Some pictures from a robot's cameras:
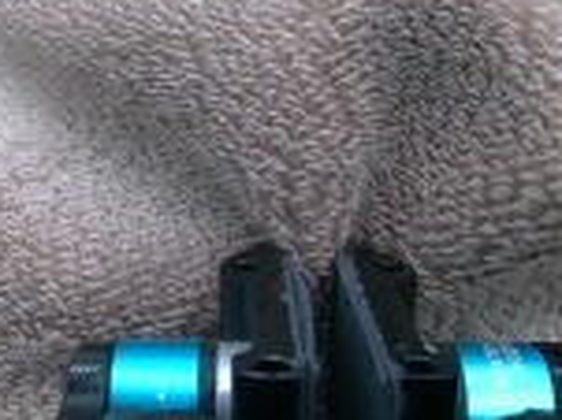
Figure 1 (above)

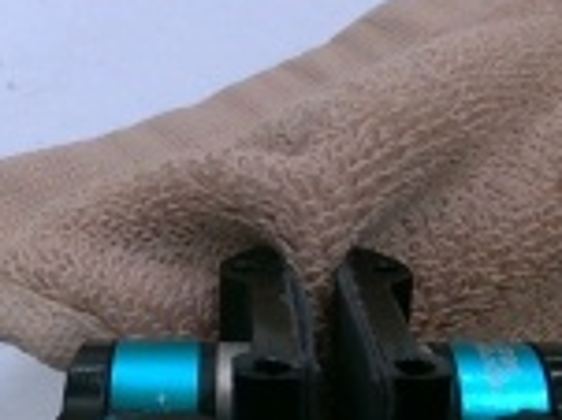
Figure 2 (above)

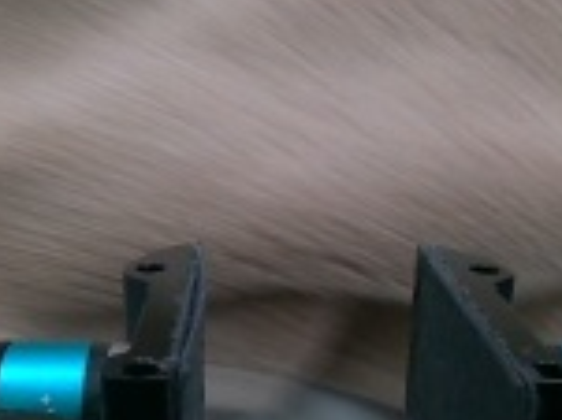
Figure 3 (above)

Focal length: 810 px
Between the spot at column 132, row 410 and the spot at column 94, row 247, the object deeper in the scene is the spot at column 94, row 247.
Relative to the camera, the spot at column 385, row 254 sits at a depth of 0.162 metres.
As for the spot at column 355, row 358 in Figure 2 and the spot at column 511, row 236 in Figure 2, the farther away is the spot at column 511, row 236 in Figure 2.
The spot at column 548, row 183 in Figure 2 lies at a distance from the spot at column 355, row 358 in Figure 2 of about 0.048 metres.
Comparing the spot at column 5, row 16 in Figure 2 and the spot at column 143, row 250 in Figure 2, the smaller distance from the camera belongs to the spot at column 143, row 250 in Figure 2.
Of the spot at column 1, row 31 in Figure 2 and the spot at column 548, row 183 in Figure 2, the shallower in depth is the spot at column 548, row 183 in Figure 2.
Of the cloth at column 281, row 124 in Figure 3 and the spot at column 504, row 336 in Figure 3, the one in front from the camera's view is the spot at column 504, row 336 in Figure 3.
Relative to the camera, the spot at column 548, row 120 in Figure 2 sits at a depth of 0.128 metres.
